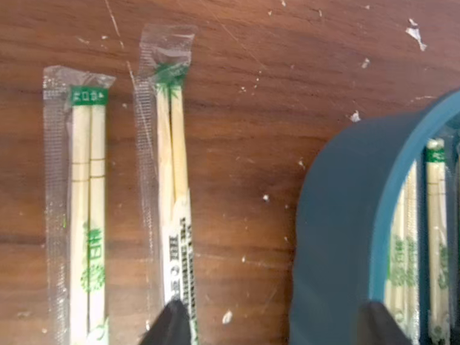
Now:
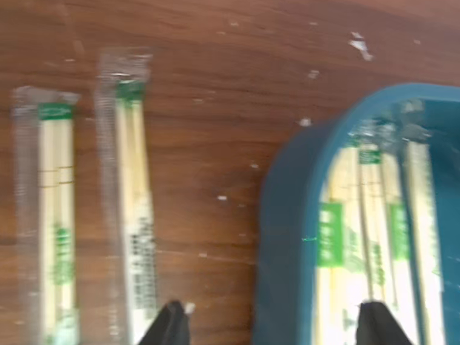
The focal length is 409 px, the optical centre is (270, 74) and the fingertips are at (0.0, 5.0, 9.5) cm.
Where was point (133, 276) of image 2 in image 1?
[171, 283]
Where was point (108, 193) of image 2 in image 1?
[144, 190]
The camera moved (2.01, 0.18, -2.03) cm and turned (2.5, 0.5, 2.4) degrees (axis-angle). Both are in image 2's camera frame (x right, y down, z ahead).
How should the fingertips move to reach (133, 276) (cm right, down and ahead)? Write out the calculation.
In image 1: (171, 283)
Lens distortion: small
With the camera's turn undone = (171, 283) rotated by (-2.5, -0.5, -2.4) degrees = (174, 311)
Disparity in x = 174 - 133 = 41 px
Pixels from centre = 174 - 270 = -96 px
Depth = (focal length × move right - pixels from centre × move ahead) / disparity = (409 × 2.01 - (-96) × (-2.03)) / 41 = (822.09 - 194.88) / 41 = 627.21 / 41 = 15.3 cm
Right of the camera ≈ -5.1 cm
Down from the camera ≈ 7.0 cm
Offset = (right, down, depth) - fingertips = (-5.1, 7.0, 15.3) - (0.0, 5.0, 9.5) = (-5.1, 2.0, 5.8) cm
Would the fingertips close on that exact spot? no
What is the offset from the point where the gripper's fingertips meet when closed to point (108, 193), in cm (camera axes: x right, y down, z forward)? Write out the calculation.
In image 1: (144, 190)
Lens distortion: small
With the camera's turn undone = (144, 190) rotated by (-2.5, -0.5, -2.4) degrees = (144, 215)
Disparity in x = 144 - 108 = 36 px
Pixels from centre = 144 - 270 = -126 px
Depth = (focal length × move right - pixels from centre × move ahead) / disparity = (409 × 2.01 - (-126) × (-2.03)) / 36 = (822.09 - 255.78) / 36 = 566.31 / 36 = 15.7 cm
Right of the camera ≈ -6.2 cm
Down from the camera ≈ 4.2 cm
Offset = (right, down, depth) - fingertips = (-6.2, 4.2, 15.7) - (0.0, 5.0, 9.5) = (-6.2, -0.8, 6.2) cm
Would the fingertips close on that exact spot? no
